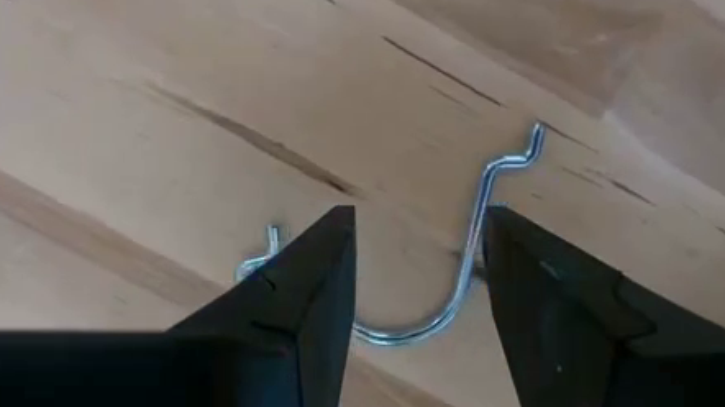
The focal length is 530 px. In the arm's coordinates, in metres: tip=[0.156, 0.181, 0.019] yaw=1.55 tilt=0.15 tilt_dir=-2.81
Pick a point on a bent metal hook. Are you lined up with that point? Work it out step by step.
Bent metal hook: pixel (468, 251)
Spot straight below the gripper: (418, 178)
Error right in the picture ~ 0.014 m
Error up in the picture ~ -0.020 m
Picture right, in the arm's axes = (cos(yaw), sin(yaw)) = (cos(1.55), sin(1.55)) = (0.021, 1.000)
Picture up, in the arm's axes = (-sin(yaw), cos(yaw)) = (-1.000, 0.021)
Move = error right * picture right + error up * picture up = 0.014 * (0.021, 1.000) + (-0.020) * (-1.000, 0.021) = (0.020, 0.014) m
Goal = tip + move = (0.156, 0.181) + (0.020, 0.014) = (0.176, 0.195) m
Distance to move = sqrt(0.020**2 + 0.014**2) = 0.024 m
Lined up (within 0.02 m)? 0.024 >= 0.02, so no
